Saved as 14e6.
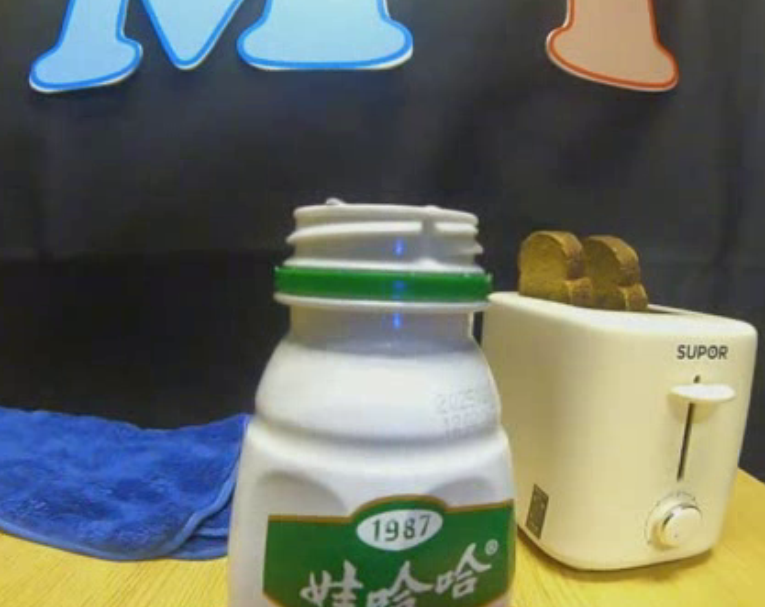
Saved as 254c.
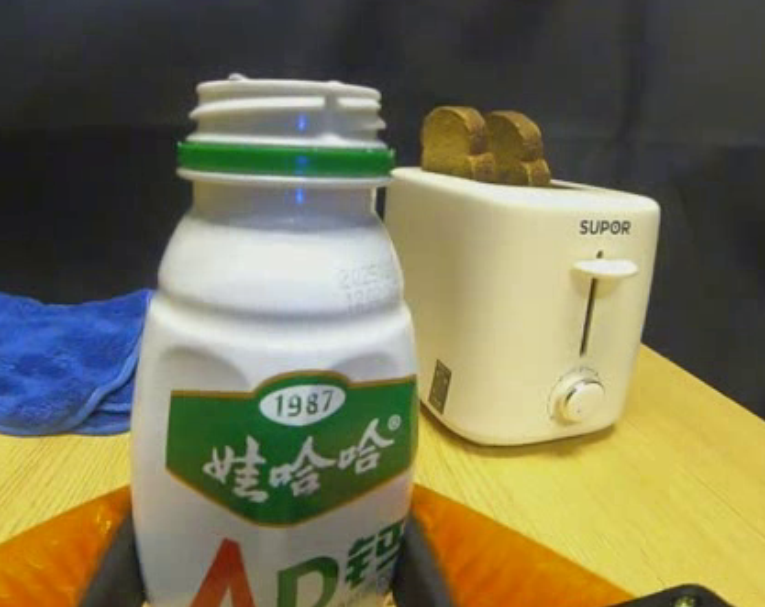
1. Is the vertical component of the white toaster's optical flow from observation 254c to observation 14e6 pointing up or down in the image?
down
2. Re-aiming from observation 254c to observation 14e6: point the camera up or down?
up
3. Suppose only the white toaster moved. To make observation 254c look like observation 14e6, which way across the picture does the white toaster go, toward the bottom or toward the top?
toward the bottom
